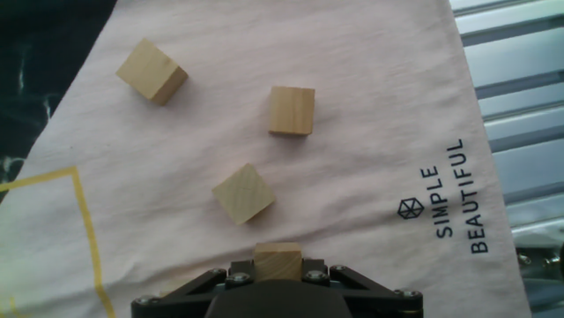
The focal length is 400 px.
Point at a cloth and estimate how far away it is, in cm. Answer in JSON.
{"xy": [203, 115], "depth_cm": 28.9}
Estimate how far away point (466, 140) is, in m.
0.285
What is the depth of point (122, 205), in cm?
28.8
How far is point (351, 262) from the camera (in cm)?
28.8
